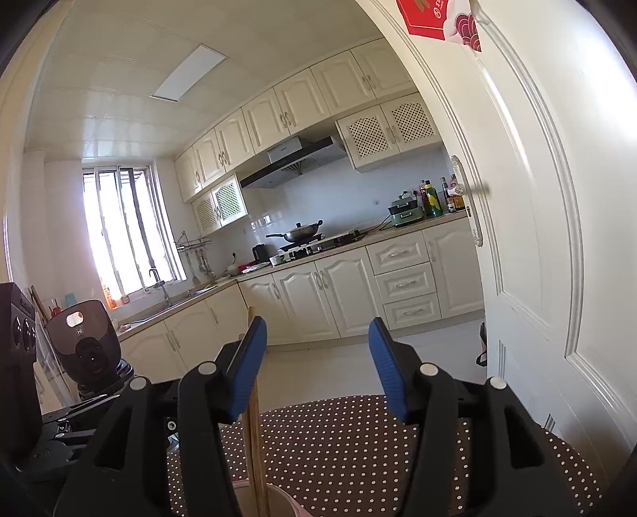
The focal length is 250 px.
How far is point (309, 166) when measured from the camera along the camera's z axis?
2041 millimetres

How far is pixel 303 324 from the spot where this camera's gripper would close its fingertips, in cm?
193.1

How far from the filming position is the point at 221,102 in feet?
5.711

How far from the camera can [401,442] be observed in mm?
212

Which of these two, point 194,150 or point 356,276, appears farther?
point 194,150

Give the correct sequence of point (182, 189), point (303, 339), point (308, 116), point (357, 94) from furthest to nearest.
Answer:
1. point (182, 189)
2. point (303, 339)
3. point (308, 116)
4. point (357, 94)

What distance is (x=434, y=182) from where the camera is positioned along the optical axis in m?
1.655

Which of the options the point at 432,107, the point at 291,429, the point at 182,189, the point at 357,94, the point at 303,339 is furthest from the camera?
the point at 182,189

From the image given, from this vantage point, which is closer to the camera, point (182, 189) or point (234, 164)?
point (234, 164)

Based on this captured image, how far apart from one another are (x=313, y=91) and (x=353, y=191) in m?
0.948

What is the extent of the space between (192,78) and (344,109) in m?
1.194

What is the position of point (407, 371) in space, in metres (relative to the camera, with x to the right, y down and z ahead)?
(0.034, 0.042, 0.082)

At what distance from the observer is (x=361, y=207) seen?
2.132 m

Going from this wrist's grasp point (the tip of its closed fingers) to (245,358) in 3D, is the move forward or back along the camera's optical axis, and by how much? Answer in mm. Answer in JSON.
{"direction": "back", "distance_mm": 38}

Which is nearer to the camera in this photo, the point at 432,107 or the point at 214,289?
the point at 432,107

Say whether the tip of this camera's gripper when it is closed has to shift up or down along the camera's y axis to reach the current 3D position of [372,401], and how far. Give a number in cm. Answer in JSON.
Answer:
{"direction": "down", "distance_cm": 16.6}

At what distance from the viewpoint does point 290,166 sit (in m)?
1.893

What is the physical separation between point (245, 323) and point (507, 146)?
7.056ft

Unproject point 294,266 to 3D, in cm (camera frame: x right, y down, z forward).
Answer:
(-18.0, 5.1, 188.8)

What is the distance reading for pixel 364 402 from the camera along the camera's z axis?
30.7 cm

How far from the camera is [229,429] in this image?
31.2 centimetres

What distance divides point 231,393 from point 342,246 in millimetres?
1666

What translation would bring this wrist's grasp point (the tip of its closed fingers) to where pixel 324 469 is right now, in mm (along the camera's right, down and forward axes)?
(6, 203, 75)

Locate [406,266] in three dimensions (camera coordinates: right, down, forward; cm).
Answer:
(59.5, 4.5, 158.9)

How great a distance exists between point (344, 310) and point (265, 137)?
61.90 inches

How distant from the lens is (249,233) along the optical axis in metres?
2.611

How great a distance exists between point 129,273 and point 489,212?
8.103 feet
